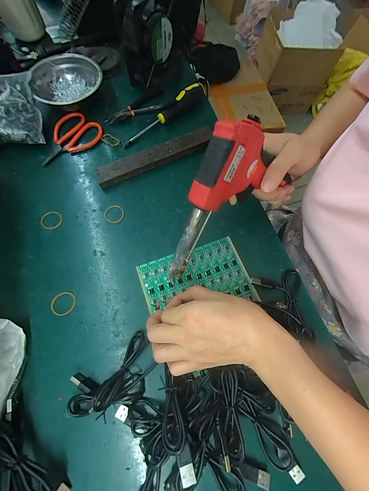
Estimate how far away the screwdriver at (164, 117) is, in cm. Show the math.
Opposite edges: (124, 148), (204, 86)
Physical size across the line of sight ≈ 18.0 cm
Size in the image = √((204 − 124)² + (148 − 86)²) = 101 px
Focal length ≈ 210 px
Distance = focal length × physical size ÷ size in the image = 210 × 18.0 ÷ 101 = 37.4 cm
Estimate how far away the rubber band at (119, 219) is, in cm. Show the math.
Opposite edges: (103, 214), (125, 214)
Physical size across the line of sight ≈ 3.3 cm
Size in the image = 125 − 103 = 22 px
Distance = focal length × physical size ÷ size in the image = 210 × 3.3 ÷ 22 = 31.5 cm
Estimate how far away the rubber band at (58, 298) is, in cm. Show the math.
Opposite edges: (50, 304), (76, 304)
Physical size across the line of sight ≈ 3.4 cm
Size in the image = 76 − 50 = 26 px
Distance = focal length × physical size ÷ size in the image = 210 × 3.4 ÷ 26 = 27.5 cm
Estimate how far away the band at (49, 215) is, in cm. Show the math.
Opposite edges: (39, 221), (63, 221)
Physical size across the line of sight ≈ 3.5 cm
Size in the image = 63 − 39 = 24 px
Distance = focal length × physical size ÷ size in the image = 210 × 3.5 ÷ 24 = 30.6 cm
